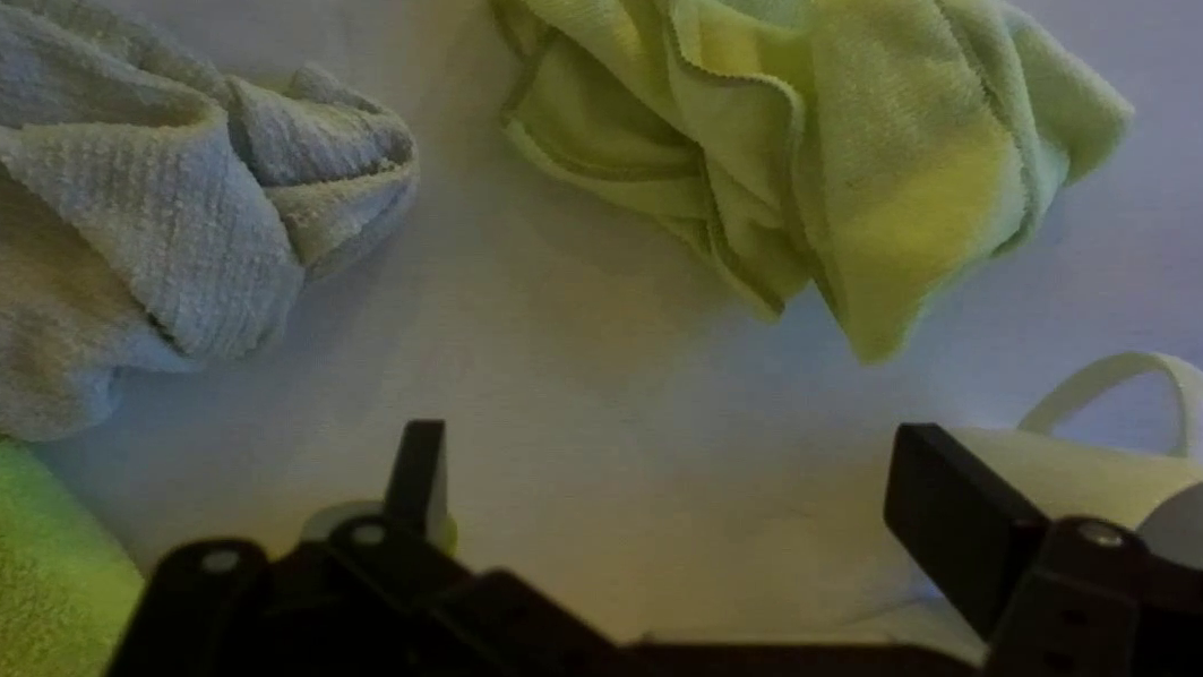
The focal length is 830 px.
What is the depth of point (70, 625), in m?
0.27
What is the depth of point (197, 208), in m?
0.25
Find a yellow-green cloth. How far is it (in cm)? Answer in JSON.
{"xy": [789, 92], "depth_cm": 27.2}
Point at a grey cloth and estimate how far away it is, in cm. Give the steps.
Pixel: (100, 199)
Edge pixels: (4, 431), (134, 21)
Size in the image = sqrt((134 - 4)**2 + (431 - 21)**2) = 430 px
Actual size ~ 13.7 cm
Depth = focal length * actual size / size in the image = 830 * 13.7 / 430 = 26.4 cm
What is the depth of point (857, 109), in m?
0.27
